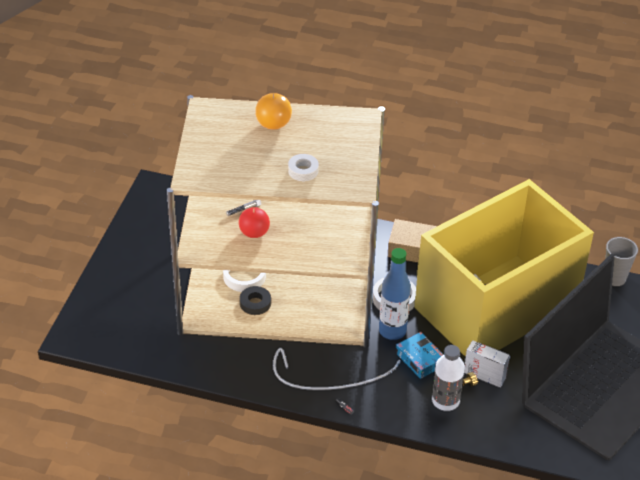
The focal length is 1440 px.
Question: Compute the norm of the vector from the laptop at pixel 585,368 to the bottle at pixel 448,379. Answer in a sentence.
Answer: The vector from the laptop at pixel 585,368 to the bottle at pixel 448,379 has a length of 0.33 meters.

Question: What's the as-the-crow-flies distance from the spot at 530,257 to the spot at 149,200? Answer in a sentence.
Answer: The actual distance between the spot at 530,257 and the spot at 149,200 is close to 0.89 meters.

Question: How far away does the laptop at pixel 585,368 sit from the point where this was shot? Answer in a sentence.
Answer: The picture puts the laptop at pixel 585,368 at a depth of 3.00 meters.

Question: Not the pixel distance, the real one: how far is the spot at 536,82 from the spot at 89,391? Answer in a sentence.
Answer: The Euclidean distance from the spot at 536,82 to the spot at 89,391 measures 1.91 meters.

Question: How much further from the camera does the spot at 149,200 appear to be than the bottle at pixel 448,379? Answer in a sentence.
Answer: The depth gap between the bottle at pixel 448,379 and the farther spot at 149,200 is 0.50 meters.

